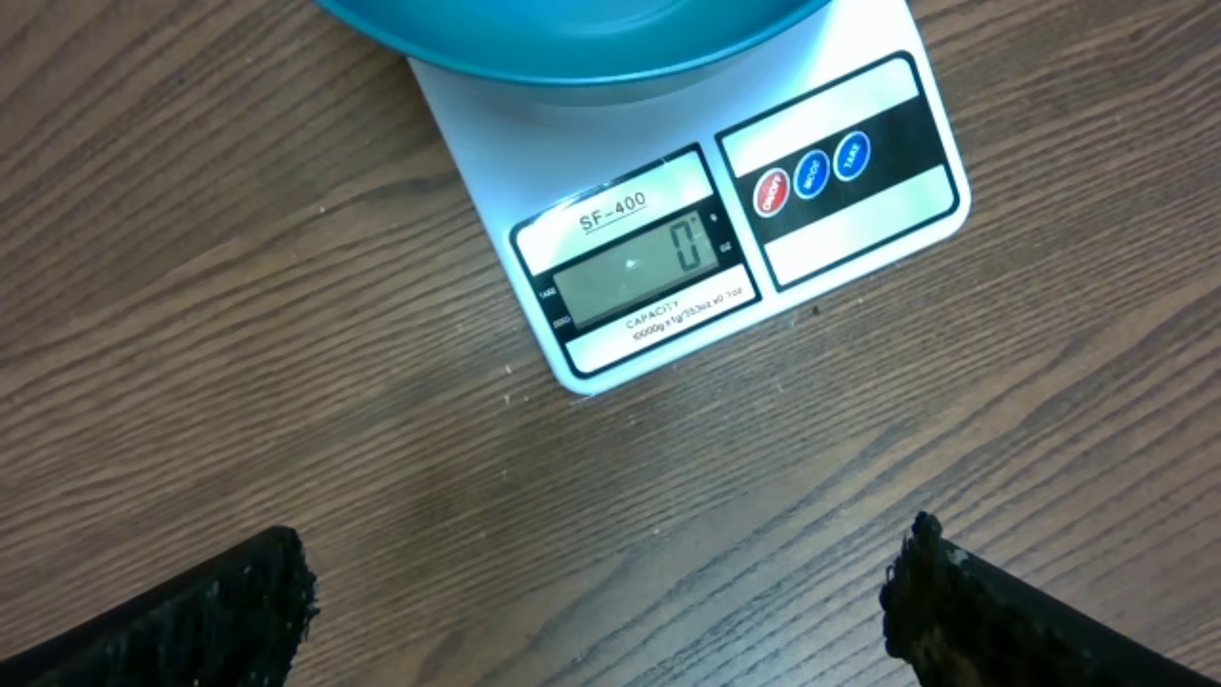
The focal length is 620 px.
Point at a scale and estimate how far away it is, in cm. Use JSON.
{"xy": [683, 208], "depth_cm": 20.2}
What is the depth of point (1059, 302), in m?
0.223
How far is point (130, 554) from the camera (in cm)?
22.8
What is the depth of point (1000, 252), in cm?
22.2
